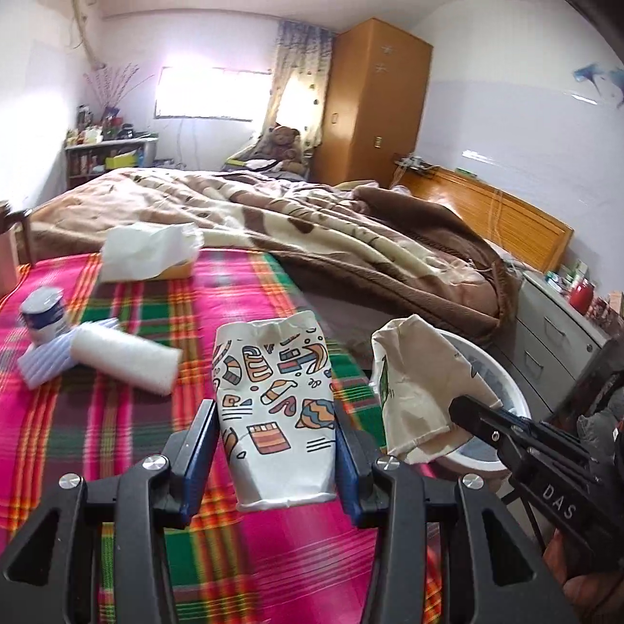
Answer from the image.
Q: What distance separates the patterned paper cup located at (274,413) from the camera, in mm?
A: Close to 104 mm.
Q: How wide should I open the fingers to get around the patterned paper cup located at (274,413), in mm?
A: 43 mm or so.
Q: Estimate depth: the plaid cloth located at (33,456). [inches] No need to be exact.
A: 6 in.
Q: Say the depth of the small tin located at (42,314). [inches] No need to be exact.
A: It's about 9 in away.
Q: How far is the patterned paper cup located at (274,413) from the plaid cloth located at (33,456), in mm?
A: Estimated: 208 mm.
